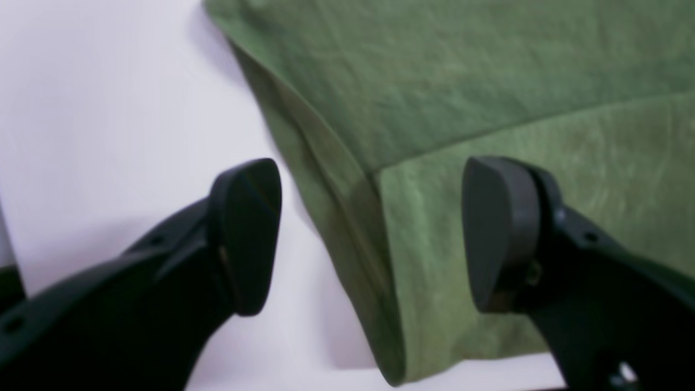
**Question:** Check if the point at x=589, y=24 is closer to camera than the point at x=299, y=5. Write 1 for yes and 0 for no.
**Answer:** 1

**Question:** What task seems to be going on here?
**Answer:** Folding or handling a cloth

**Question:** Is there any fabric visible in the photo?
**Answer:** Yes, there is fabric in view.

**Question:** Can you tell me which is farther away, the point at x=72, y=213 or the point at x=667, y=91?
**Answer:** point at x=72, y=213

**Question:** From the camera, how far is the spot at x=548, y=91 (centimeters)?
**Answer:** 17.7

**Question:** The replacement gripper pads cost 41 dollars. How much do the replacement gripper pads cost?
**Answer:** They cost 41 dollars.

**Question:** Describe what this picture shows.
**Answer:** Two dark gripper fingers are positioned over a folded green cloth lying on a pale white surface.

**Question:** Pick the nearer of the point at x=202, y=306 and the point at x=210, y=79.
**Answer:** point at x=202, y=306

